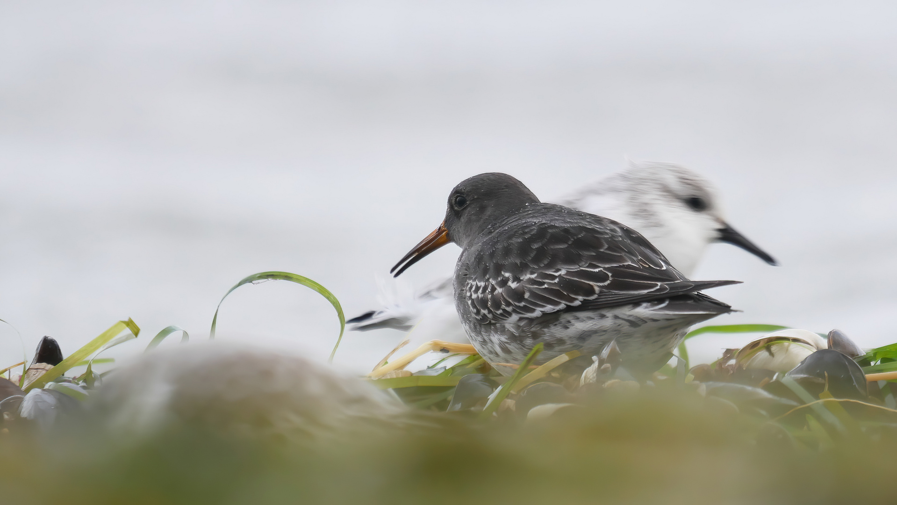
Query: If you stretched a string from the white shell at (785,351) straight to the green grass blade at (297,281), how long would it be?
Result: It's about 23.1 centimetres.
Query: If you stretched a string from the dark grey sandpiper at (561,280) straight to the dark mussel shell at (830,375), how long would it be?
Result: It's about 11.6 centimetres.
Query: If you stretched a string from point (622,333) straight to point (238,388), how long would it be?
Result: It's about 17.6 centimetres.
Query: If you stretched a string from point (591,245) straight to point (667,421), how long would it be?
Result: It's about 15.9 centimetres.
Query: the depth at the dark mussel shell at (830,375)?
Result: About 30.6 centimetres.
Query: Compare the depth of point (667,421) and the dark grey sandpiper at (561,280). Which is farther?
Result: I think the dark grey sandpiper at (561,280).
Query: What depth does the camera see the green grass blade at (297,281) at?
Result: Approximately 35.8 centimetres.
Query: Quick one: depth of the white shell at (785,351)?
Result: 36.3 centimetres or so.
